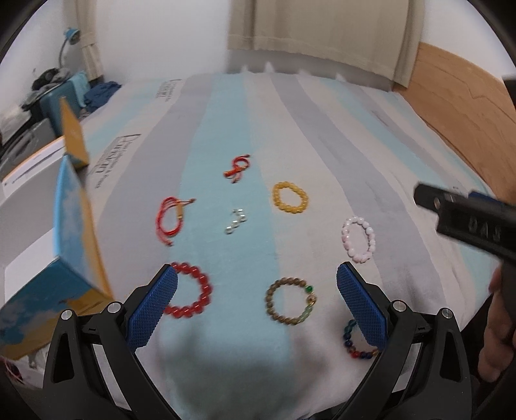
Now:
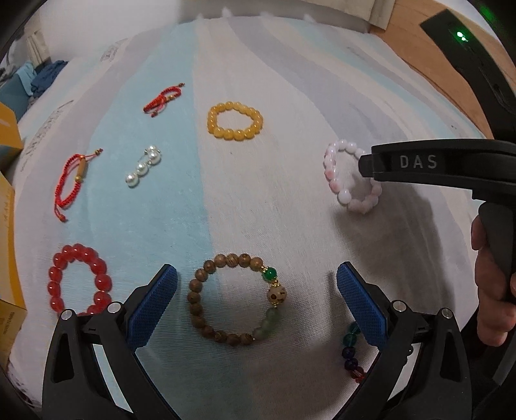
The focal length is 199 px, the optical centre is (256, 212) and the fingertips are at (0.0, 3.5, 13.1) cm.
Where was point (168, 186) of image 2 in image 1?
[252, 237]
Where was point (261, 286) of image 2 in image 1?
[304, 295]
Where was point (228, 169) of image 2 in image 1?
[288, 231]
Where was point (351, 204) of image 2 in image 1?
[355, 256]
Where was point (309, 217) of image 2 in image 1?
[331, 262]
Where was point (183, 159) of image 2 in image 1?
[261, 221]
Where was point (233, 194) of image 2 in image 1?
[291, 246]
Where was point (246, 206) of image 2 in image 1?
[298, 252]
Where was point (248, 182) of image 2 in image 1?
[299, 240]
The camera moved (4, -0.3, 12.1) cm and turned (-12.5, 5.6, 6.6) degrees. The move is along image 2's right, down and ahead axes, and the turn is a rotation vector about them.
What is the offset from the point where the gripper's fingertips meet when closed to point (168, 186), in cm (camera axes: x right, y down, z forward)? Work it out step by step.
Same point in image 1: (252, 237)
Lens distortion: too large to triangulate
Depth by eye ≈ 14.7 cm
Right of the camera ≈ -7.1 cm
Down from the camera ≈ -2.0 cm
From the fingertips = (right, down, depth) − fingertips = (-7.1, -2.0, 14.7) − (0.0, 3.5, 13.1) = (-7.1, -5.5, 1.6) cm
Between the fingers? no
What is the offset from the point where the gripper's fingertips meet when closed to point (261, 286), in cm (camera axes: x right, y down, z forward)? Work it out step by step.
Same point in image 1: (304, 295)
Lens distortion: too large to triangulate
Depth by eye ≈ 11.9 cm
Right of the camera ≈ 0.3 cm
Down from the camera ≈ 4.7 cm
From the fingertips = (right, down, depth) − fingertips = (0.3, 4.7, 11.9) − (0.0, 3.5, 13.1) = (0.3, 1.2, -1.2) cm
Between the fingers? yes
